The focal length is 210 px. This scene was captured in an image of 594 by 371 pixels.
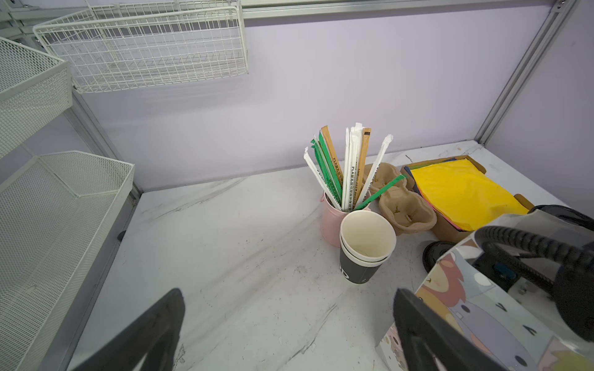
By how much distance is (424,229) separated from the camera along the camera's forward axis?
0.439 meters

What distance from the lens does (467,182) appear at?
526 mm

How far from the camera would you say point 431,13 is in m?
0.489

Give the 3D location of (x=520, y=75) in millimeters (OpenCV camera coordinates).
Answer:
(686, -300, 625)

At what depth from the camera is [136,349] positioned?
6.4cm

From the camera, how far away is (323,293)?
40.2cm

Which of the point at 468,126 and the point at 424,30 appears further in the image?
the point at 468,126

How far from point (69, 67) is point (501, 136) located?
110.6 cm

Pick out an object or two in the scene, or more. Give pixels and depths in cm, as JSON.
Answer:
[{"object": "yellow paper sheet", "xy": [462, 193], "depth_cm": 50.3}]

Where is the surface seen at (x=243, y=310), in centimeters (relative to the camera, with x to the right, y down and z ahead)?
(-8.9, 22.1, 38.5)

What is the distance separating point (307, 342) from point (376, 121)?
57.6 cm

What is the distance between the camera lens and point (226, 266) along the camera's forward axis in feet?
1.462

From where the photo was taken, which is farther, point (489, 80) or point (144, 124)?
point (489, 80)

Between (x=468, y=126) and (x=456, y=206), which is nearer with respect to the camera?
(x=456, y=206)

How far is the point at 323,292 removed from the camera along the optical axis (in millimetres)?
403

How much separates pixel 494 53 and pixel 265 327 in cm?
87.1

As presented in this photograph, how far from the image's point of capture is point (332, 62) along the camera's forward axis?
0.515m

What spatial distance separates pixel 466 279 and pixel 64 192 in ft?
2.012
